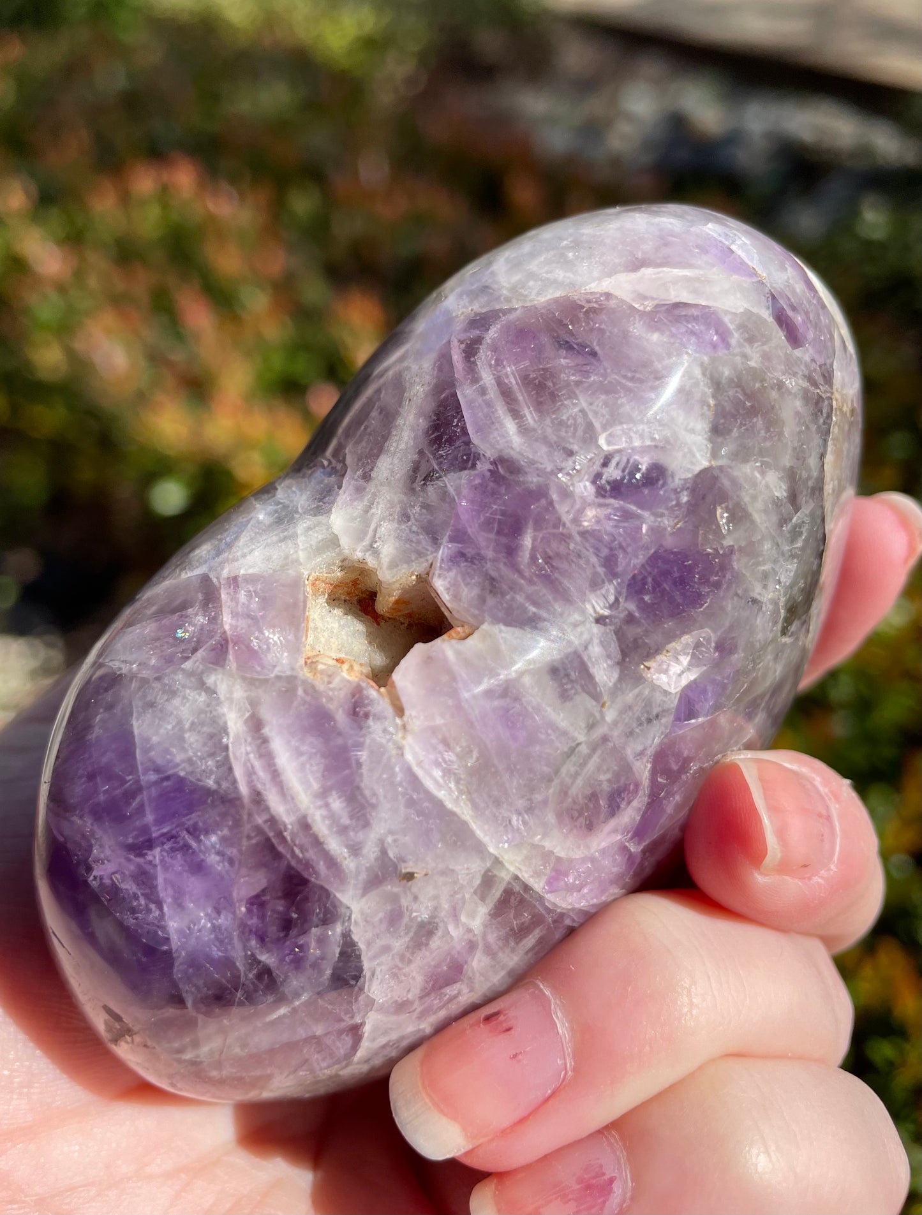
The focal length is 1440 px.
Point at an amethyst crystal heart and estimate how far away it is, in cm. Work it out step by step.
Position in the image: (451, 656)
Endpoints: (111, 1039), (797, 261)
Size in the image = √((797 - 111)² + (1039 - 261)²) = 1037 px
True size ≈ 8.0 cm
Depth = focal length · true size / size in the image = 1440 · 8.0 / 1037 = 11.1 cm
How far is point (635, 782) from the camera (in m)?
0.113
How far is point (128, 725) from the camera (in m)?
0.110
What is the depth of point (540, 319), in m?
0.115
